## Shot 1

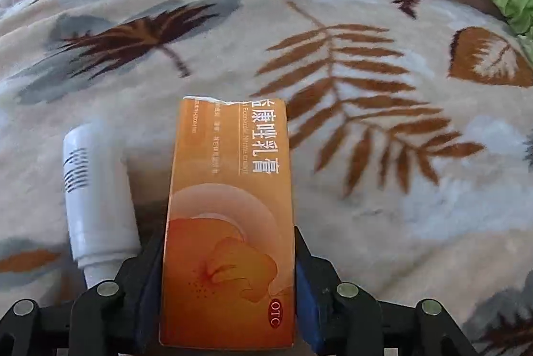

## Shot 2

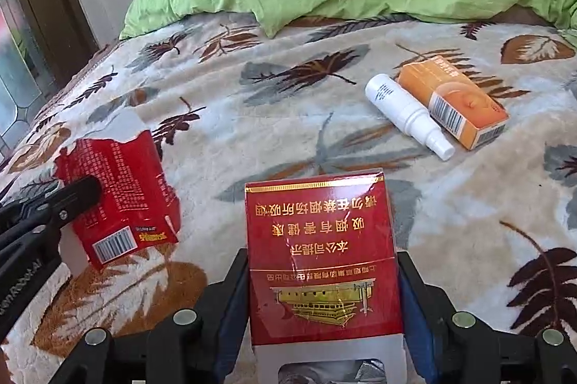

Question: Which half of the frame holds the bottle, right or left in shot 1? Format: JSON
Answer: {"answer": "left"}

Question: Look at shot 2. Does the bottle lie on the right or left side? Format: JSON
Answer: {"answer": "right"}

